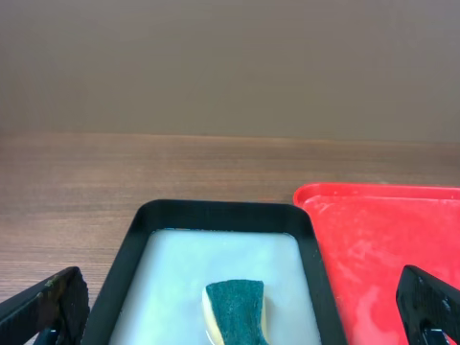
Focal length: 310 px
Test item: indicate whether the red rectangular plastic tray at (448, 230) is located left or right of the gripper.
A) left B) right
B)
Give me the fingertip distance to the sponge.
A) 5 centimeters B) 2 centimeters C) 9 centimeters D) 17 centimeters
D)
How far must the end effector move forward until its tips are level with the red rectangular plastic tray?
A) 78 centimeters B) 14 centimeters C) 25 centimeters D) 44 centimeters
C)
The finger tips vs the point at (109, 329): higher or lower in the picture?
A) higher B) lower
A)
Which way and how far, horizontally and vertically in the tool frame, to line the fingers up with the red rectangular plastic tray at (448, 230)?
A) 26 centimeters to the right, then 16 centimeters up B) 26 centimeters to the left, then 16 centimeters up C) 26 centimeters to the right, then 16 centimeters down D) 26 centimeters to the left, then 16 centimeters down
C)
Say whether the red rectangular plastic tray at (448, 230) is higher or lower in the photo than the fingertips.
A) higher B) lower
A)
